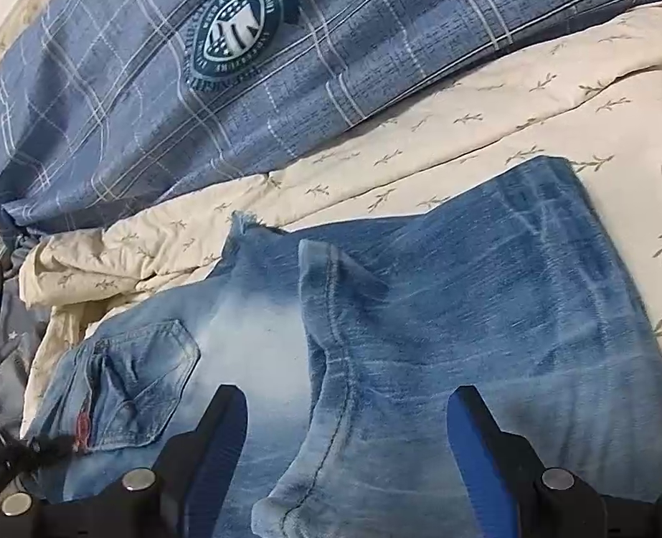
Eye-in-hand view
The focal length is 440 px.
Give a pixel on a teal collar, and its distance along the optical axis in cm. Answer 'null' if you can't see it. null
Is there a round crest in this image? yes
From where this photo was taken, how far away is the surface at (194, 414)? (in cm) approximately 24.4 centimeters
